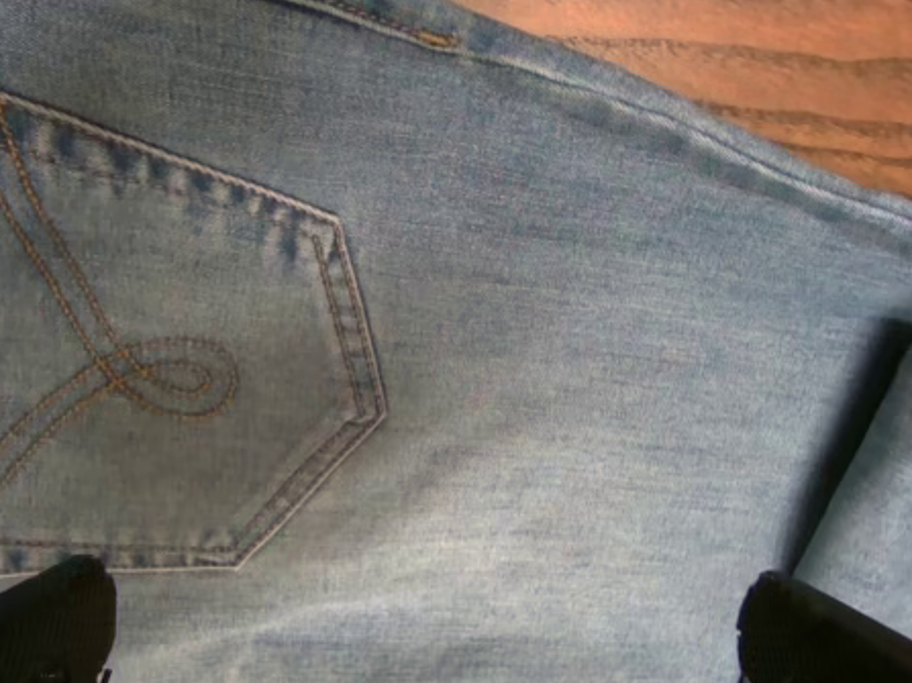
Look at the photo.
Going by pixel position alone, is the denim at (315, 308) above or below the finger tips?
The denim at (315, 308) appears above the finger tips in the image.
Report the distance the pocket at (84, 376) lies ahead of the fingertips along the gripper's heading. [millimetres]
98 mm along the approach axis.
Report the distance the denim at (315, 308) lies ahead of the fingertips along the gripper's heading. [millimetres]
109 mm along the approach axis.
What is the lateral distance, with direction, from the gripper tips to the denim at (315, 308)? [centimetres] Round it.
Something like 3 cm to the left.
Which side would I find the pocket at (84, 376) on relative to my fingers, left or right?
For the pocket at (84, 376), it's left.
